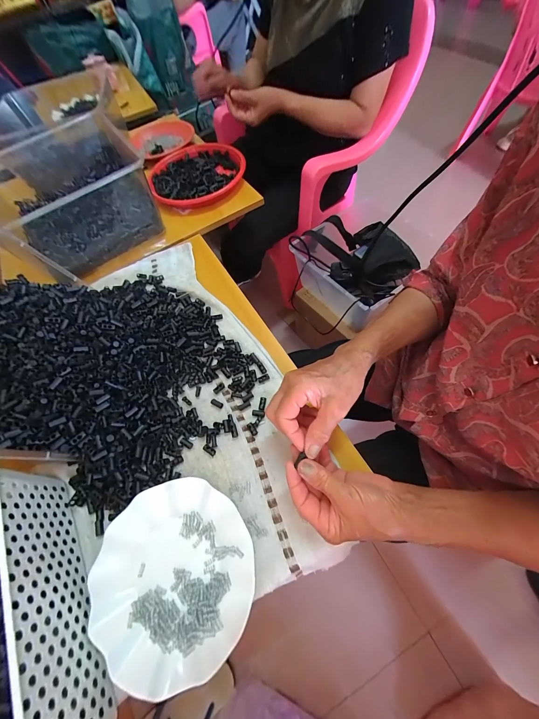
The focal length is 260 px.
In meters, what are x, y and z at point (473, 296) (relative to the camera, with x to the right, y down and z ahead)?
(0.218, -0.067, 0.281)

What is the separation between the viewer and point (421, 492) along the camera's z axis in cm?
28.4

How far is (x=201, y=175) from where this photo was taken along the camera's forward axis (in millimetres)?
632

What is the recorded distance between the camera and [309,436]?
285 mm

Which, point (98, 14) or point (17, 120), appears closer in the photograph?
point (17, 120)

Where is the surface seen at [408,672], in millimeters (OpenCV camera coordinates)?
(307, 691, 582)

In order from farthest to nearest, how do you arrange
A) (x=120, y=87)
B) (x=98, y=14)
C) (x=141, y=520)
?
(x=98, y=14) > (x=120, y=87) > (x=141, y=520)

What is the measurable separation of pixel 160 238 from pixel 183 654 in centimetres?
66.9

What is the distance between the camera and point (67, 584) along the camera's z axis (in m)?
0.287

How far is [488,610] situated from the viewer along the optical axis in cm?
63.9

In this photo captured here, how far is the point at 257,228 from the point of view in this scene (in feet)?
2.488

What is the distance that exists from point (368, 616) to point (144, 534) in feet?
2.180

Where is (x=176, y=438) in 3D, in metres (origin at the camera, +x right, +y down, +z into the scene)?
(-0.135, 0.114, 0.381)

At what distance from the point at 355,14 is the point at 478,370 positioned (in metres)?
0.770

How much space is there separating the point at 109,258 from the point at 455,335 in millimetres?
647

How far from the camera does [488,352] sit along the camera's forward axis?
28.5 centimetres

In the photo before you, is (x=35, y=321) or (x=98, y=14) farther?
(x=98, y=14)

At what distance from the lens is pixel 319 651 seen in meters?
0.622

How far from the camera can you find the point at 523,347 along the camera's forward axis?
24.4 cm

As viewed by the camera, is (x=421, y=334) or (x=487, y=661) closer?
(x=421, y=334)

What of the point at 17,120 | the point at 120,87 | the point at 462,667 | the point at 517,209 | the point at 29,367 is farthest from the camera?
the point at 120,87

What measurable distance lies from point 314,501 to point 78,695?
0.272m

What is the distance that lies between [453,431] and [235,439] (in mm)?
294
